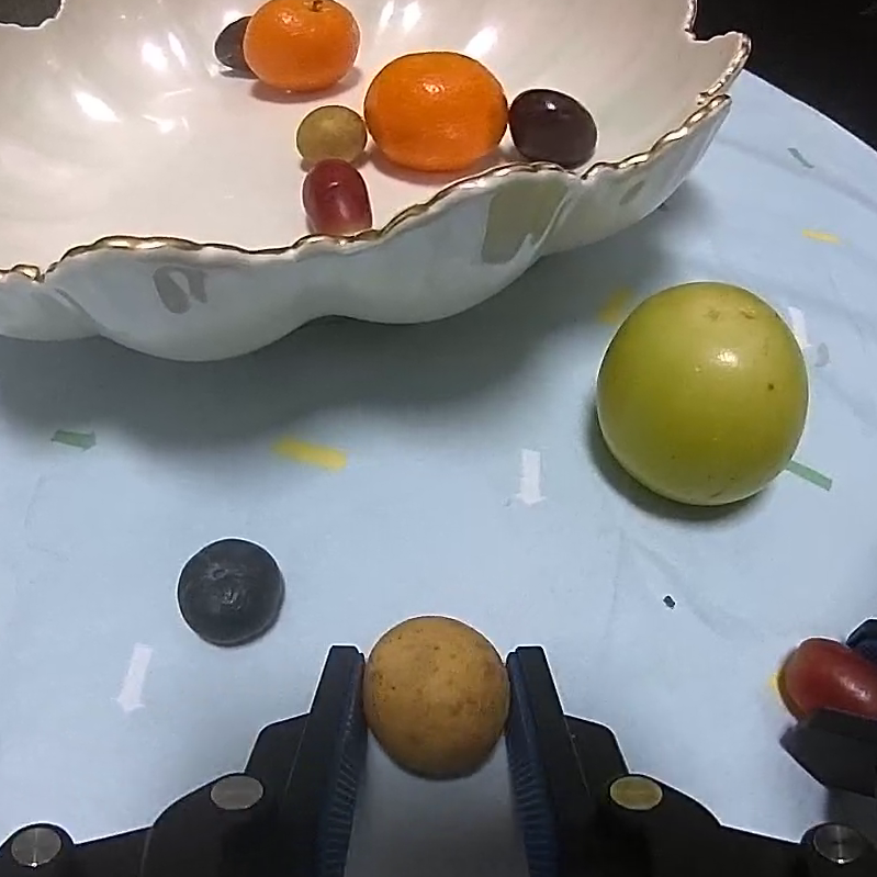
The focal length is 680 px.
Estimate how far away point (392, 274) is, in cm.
11.9
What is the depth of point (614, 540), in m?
0.14
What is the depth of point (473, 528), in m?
0.14
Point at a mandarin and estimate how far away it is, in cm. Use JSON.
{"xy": [433, 110], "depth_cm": 18.2}
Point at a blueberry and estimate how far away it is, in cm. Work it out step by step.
Pixel: (232, 585)
Endpoints: (207, 545), (253, 638)
Apparent span = √((253 - 207)² + (638 - 545)²) = 104 px
True span ≈ 2.1 cm
Depth = focal length × true span / apparent span = 680 × 2.1 / 104 = 13.7 cm
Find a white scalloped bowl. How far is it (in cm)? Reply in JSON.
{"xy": [98, 179], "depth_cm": 21.2}
